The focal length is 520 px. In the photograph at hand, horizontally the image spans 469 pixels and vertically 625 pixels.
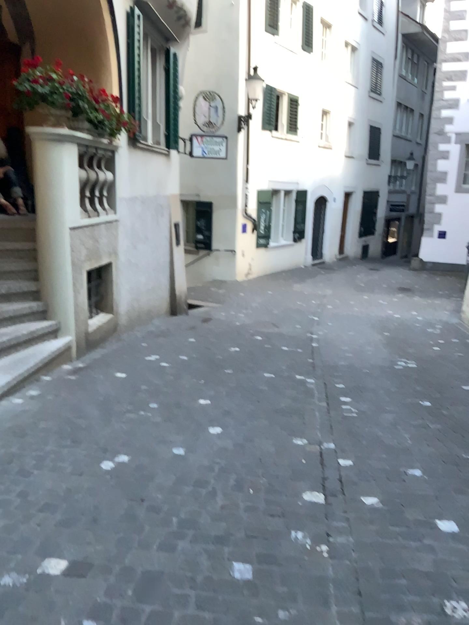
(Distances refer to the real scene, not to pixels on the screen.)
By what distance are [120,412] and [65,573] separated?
1.90m

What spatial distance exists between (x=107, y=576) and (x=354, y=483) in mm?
1530

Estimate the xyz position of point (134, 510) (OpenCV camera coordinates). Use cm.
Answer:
(-48, 98, 251)

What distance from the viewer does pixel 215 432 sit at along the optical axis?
12.0ft

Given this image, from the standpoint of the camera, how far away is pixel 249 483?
2.91 meters

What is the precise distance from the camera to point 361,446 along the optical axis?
3559 millimetres

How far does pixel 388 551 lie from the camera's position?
2.30 meters

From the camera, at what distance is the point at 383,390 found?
16.1 ft

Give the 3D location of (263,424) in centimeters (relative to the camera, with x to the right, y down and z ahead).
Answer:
(23, 89, 389)

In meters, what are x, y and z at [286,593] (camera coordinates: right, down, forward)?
(0.20, 1.10, 1.99)

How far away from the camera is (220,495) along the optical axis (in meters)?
2.74

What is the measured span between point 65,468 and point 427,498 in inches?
78.1

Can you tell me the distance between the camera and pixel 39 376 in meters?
4.65

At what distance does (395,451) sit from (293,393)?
141cm

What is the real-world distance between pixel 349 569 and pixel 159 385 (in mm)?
2752

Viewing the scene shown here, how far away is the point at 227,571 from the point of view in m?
2.10

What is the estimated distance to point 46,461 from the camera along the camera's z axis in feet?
9.74
